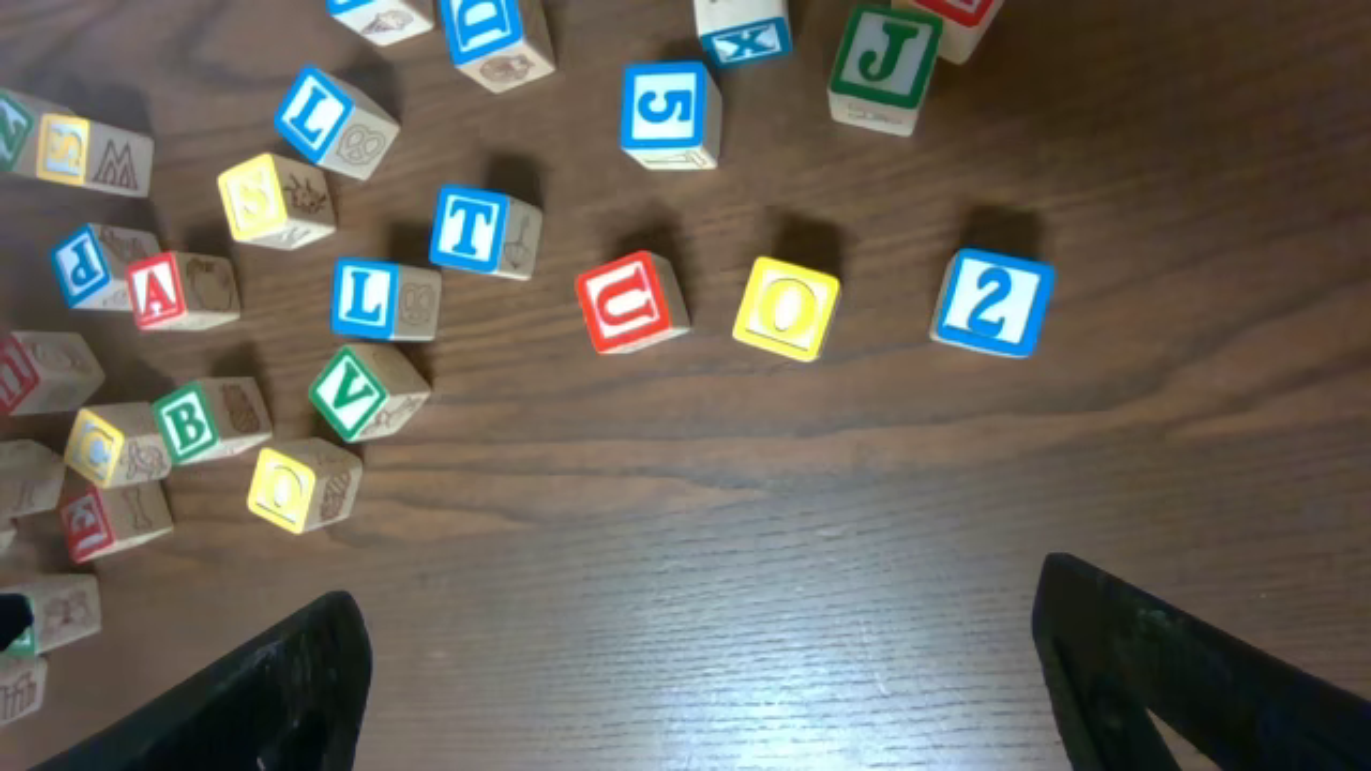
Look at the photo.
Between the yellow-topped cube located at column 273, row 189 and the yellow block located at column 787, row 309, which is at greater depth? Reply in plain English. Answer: The yellow-topped cube is more distant.
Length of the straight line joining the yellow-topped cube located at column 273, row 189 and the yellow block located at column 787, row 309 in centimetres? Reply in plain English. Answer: Approximately 22.0 cm.
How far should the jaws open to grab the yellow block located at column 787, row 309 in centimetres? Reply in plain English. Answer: Around 3.0 cm across.
